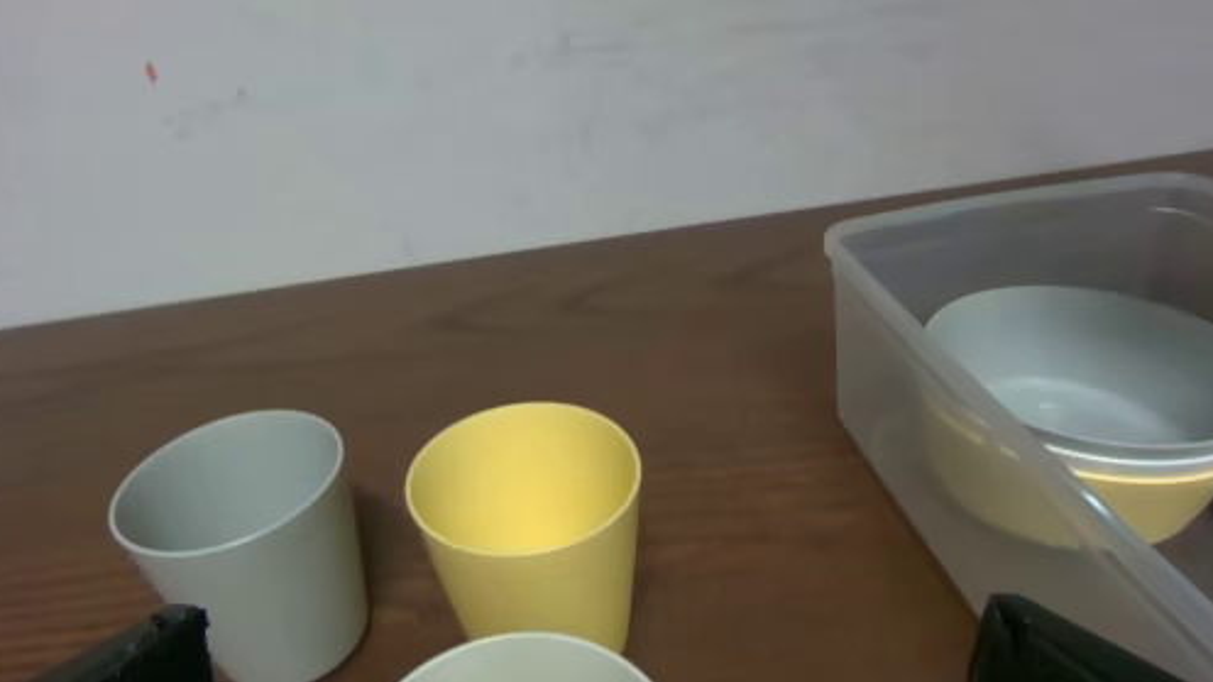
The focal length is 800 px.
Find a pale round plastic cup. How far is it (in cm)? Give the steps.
Pixel: (231, 514)
Edges: (187, 434), (351, 649)
Size in the image = √((351 − 187)² + (649 − 434)²) = 270 px
Physical size ≈ 10.1 cm
Depth = focal length × physical size / size in the image = 800 × 10.1 / 270 = 29.9 cm
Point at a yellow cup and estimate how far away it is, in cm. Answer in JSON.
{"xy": [524, 477], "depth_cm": 30.0}
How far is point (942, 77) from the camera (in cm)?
56.3
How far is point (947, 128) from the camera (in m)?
0.584
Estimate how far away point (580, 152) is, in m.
0.562
